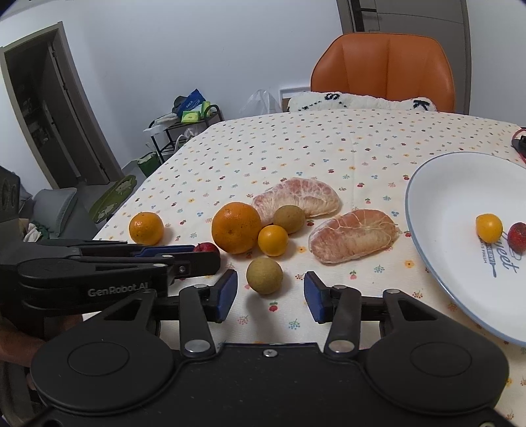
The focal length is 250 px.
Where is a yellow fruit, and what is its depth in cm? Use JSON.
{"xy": [273, 239], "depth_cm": 19.0}
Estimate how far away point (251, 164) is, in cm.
33.0
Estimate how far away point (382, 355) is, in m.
0.050
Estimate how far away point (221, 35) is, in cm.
135.4
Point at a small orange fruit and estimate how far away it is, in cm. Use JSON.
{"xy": [147, 227], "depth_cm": 22.8}
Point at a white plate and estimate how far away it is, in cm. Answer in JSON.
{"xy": [455, 187], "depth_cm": 18.4}
